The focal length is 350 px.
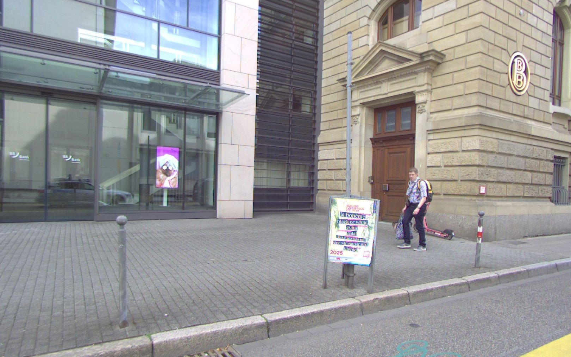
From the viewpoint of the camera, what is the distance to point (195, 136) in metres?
31.5

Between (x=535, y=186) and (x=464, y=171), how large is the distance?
11.9 feet

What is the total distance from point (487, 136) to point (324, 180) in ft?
19.2

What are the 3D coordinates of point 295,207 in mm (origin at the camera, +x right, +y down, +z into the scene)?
(381, 1142, 13925)

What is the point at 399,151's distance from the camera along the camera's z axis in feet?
39.5

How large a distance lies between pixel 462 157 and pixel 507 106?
236cm

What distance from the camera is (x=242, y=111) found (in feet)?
38.1

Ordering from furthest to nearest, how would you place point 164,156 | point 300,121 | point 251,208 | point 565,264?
point 164,156
point 300,121
point 251,208
point 565,264

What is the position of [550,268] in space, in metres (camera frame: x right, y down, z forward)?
(5.43, 1.78, 7.38)

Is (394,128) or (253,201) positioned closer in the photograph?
(394,128)

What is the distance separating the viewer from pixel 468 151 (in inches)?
382

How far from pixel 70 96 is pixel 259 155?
637 centimetres

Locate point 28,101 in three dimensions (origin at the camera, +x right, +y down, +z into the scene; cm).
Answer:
(-1723, -496, 2254)

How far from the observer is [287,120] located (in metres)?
13.8

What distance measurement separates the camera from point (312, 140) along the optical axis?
14.3m

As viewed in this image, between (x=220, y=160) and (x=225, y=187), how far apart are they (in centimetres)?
86

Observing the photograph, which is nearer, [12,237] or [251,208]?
[12,237]

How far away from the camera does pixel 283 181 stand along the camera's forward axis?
1436 cm

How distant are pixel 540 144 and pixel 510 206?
2.78 metres

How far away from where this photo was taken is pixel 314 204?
46.9 feet

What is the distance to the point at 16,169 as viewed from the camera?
2238 cm

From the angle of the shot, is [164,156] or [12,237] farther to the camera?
[164,156]

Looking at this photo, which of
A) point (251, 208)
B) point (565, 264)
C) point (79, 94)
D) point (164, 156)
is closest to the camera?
point (565, 264)
